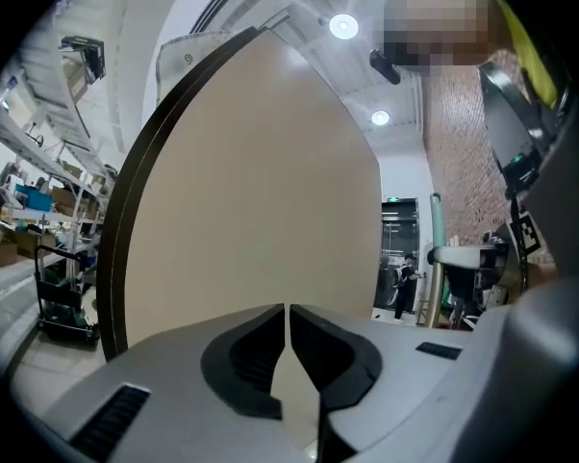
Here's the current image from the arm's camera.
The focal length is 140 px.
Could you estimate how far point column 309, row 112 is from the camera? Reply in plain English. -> Roughly 32.0 centimetres from the viewpoint.
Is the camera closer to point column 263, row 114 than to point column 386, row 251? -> yes
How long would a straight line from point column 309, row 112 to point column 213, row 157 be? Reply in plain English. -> My estimate is 30.4 centimetres.
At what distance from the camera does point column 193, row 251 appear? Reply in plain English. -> Roughly 16.1 centimetres from the viewpoint.
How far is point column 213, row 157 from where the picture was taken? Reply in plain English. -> Point column 213, row 157 sits about 17.4 centimetres away.
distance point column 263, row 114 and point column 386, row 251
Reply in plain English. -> Roughly 516.2 centimetres in a straight line.
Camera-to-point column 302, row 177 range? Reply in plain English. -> Looks like 29.6 centimetres.
